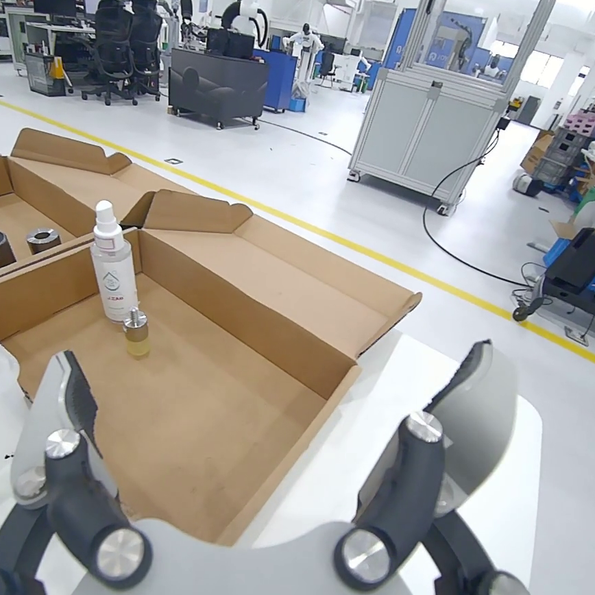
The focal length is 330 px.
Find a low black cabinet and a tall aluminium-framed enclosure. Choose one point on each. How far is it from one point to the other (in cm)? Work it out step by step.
Low black cabinet: at (218, 85), depth ≈ 311.3 cm
Tall aluminium-framed enclosure: at (414, 140), depth ≈ 251.4 cm
Gap across the image ≈ 185.4 cm
Depth gap = 311.3 - 251.4 = 59.9 cm
Total distance = sqrt(gap across the image^2 + depth gap^2) = sqrt(185.4^2 + 59.9^2) = 194.8 cm
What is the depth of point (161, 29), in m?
3.510
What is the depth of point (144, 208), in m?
0.428
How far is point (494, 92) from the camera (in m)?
2.059
